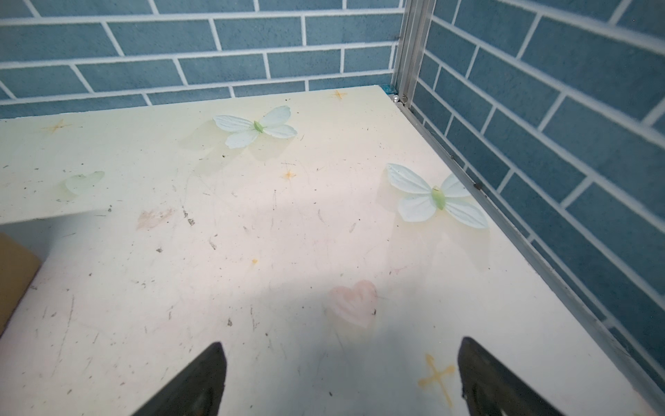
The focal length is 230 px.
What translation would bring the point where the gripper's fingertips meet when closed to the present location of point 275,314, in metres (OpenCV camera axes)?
(-0.044, 0.015, 0.073)

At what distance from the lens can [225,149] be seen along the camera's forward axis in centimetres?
28.4

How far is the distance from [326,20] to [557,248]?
16.21 inches

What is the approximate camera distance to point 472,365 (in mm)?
82

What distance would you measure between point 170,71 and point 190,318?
35.8cm

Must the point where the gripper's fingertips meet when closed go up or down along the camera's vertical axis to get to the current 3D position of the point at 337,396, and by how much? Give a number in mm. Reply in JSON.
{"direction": "down", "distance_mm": 49}

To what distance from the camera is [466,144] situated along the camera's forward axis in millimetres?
342

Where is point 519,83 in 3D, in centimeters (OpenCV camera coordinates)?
(19.5, -13.6, 25.3)

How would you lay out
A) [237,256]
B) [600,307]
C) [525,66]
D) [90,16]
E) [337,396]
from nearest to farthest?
[337,396] < [237,256] < [600,307] < [525,66] < [90,16]

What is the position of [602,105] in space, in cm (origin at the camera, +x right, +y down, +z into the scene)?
(21.6, -8.7, 19.2)

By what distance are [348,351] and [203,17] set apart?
417 millimetres

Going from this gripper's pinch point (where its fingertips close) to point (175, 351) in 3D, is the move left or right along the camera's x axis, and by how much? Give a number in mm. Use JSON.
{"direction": "left", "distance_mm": 104}

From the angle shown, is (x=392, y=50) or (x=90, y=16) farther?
(x=392, y=50)

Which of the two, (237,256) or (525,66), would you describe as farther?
(525,66)

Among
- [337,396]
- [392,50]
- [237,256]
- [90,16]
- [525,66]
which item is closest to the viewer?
[337,396]

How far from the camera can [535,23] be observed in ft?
0.750

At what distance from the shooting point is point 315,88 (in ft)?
1.383

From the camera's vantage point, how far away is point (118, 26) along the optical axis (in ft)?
0.985

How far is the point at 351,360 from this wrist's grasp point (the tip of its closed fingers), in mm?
68

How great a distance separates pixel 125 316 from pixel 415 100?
488 mm

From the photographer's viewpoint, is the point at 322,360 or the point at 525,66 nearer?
the point at 322,360

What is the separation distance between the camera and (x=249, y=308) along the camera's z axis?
17.0 centimetres

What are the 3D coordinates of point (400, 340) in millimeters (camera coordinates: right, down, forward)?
(43, 79, 160)

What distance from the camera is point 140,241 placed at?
20.0 centimetres

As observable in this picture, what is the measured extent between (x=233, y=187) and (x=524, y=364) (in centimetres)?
27.7

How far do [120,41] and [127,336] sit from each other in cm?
36.3

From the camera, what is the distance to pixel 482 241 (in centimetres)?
21.4
